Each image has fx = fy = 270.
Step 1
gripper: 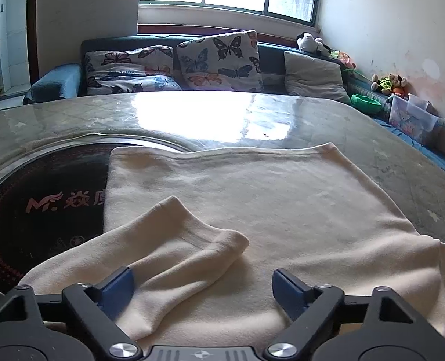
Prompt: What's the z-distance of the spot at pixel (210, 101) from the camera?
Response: About 18.7 inches from the camera.

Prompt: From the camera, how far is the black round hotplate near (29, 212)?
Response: About 7.6 inches from the camera.

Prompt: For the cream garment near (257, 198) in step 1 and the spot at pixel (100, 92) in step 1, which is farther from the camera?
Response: The spot at pixel (100, 92) in step 1 sits farther back.

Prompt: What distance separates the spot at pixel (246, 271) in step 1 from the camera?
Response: About 6.6 inches.

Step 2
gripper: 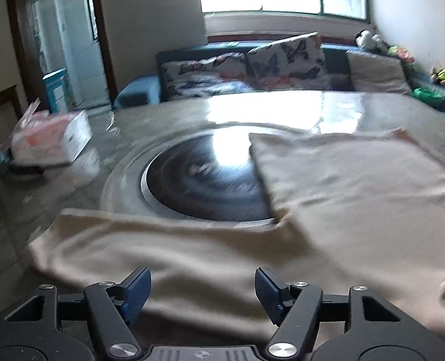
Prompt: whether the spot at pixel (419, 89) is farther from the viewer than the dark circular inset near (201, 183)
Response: Yes.

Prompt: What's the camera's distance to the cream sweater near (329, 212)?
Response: Depth: 9.3 inches.

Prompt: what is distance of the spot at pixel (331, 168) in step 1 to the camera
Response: Around 11.8 inches.

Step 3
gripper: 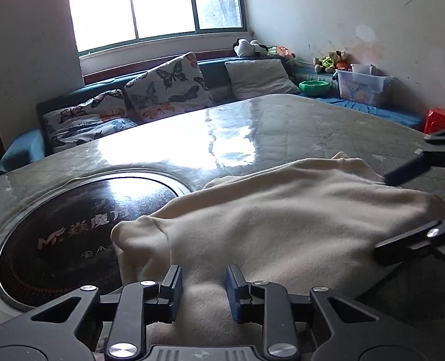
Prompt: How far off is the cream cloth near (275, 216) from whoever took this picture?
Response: About 8.0 inches.

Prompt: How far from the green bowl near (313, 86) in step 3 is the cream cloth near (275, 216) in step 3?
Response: Approximately 83.7 inches.

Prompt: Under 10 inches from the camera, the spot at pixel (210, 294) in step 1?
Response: Yes.

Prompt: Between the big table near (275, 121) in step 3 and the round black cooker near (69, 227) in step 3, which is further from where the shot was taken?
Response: The farther one is the big table.

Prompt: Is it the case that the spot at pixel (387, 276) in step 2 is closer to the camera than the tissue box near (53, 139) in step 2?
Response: Yes.

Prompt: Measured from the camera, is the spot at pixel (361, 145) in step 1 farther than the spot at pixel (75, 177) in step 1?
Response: Yes.

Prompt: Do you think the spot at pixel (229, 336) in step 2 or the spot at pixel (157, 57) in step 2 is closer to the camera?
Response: The spot at pixel (229, 336) in step 2, by the look of it.

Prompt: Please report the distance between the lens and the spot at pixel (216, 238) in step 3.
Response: I'd say 7.4 inches.

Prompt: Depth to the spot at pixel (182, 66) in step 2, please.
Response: Around 70.9 inches.

